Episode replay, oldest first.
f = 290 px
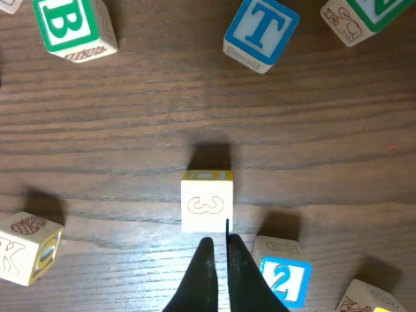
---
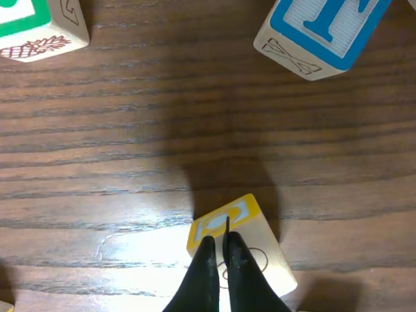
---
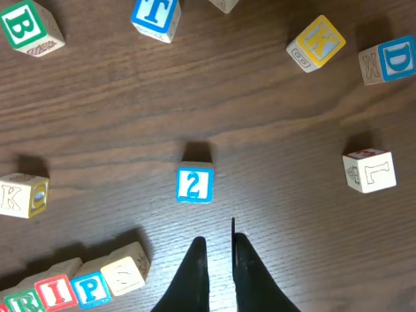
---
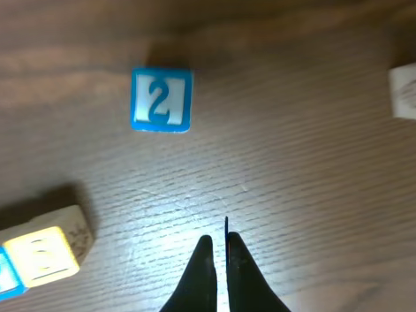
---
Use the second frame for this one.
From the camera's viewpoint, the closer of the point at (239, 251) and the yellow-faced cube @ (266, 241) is the point at (239, 251).
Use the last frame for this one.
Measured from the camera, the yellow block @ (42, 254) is 15.5 centimetres away.
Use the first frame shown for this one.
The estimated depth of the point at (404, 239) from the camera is 19.0 centimetres.
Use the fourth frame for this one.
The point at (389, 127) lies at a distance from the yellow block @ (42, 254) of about 22.1 centimetres.
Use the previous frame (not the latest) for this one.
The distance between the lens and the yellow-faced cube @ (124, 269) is 24.9 centimetres.
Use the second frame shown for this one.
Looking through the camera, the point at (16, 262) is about 13.0 centimetres away.
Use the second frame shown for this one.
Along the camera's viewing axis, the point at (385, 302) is 13.4 centimetres out.
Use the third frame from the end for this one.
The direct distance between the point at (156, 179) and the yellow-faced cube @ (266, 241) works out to 5.2 centimetres.
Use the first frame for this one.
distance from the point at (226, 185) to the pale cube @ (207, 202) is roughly 1.4 centimetres
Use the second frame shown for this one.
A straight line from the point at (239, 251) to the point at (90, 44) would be 9.8 centimetres long.
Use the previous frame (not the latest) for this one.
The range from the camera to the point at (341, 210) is 27.3 centimetres.
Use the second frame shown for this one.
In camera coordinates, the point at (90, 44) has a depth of 11.6 centimetres.
